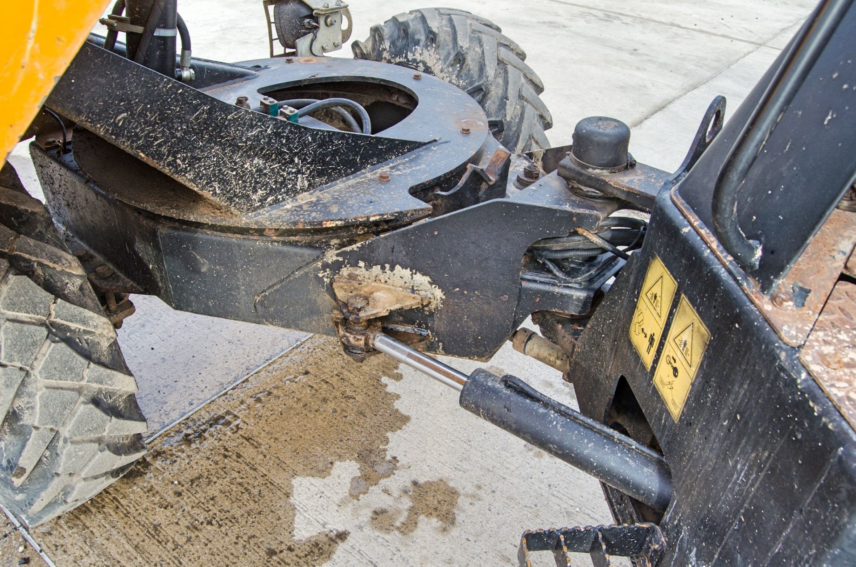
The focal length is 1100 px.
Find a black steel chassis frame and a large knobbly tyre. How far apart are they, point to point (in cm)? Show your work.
Black steel chassis frame: pixel (302, 214), depth: about 218.5 cm
Large knobbly tyre: pixel (468, 68), depth: about 301.8 cm
Gap in the image plane: about 57.9 cm
Depth gap = 301.8 - 218.5 = 83.3 cm
Total distance = sqrt(gap in the image plane^2 + depth gap^2) = sqrt(57.9^2 + 83.3^2) = 101.4 cm
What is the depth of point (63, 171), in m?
2.383
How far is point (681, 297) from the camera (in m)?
1.788
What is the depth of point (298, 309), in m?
2.293
